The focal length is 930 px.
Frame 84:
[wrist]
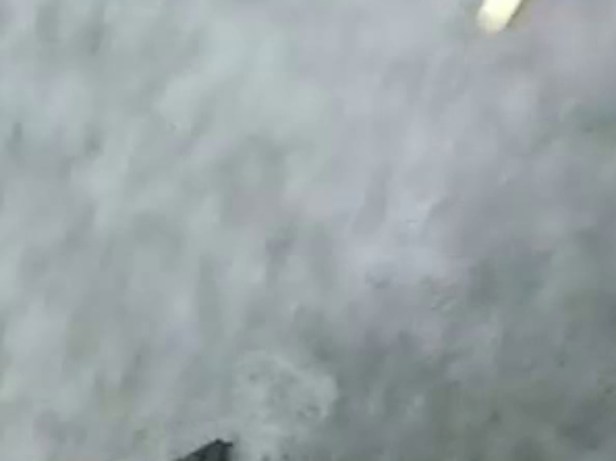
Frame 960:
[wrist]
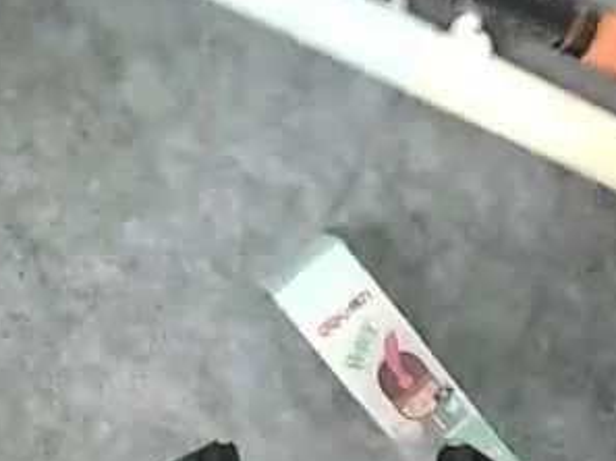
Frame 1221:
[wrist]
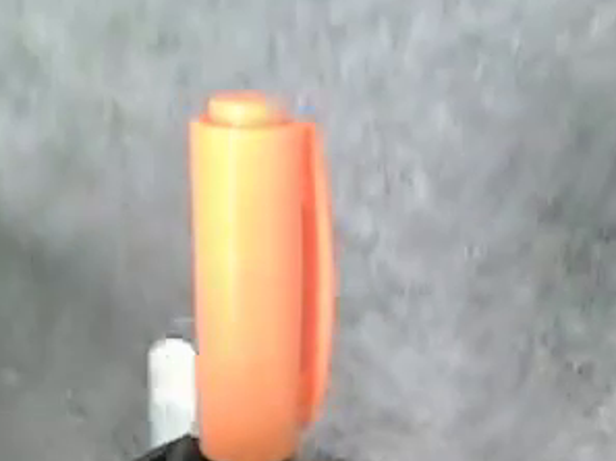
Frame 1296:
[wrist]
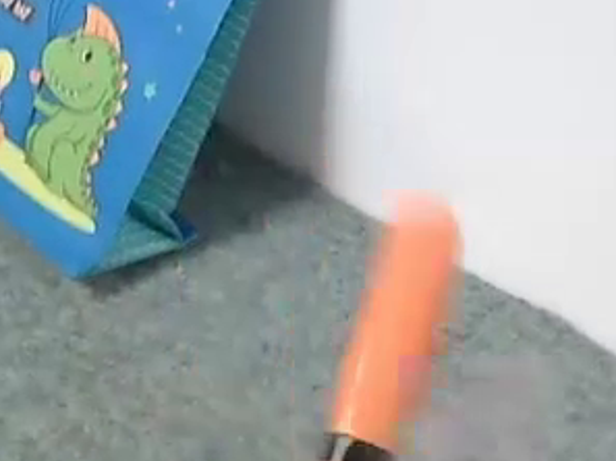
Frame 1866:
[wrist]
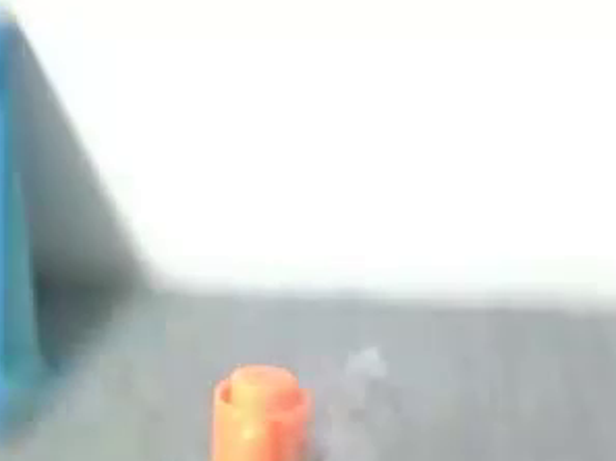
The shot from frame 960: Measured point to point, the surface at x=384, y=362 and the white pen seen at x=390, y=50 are 0.06m apart.
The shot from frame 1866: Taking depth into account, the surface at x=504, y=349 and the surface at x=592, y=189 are 0.10m apart.
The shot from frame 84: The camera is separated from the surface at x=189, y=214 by 0.15m.
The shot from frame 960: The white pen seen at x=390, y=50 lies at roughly 0.18m from the camera.
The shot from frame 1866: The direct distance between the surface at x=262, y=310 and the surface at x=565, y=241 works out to 0.21m.
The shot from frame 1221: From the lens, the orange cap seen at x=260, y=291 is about 0.12m away.
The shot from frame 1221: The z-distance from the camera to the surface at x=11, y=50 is 0.26m.
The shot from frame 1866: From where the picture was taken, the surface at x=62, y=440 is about 0.62m away.
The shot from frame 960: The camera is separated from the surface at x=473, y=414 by 0.18m.
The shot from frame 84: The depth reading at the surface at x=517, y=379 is 0.15m.
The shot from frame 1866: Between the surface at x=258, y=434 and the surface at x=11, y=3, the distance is 0.56m.
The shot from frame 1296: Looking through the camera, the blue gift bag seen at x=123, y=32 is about 0.52m away.
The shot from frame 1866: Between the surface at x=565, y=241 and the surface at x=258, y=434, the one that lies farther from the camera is the surface at x=565, y=241.
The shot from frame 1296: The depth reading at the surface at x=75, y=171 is 0.53m.
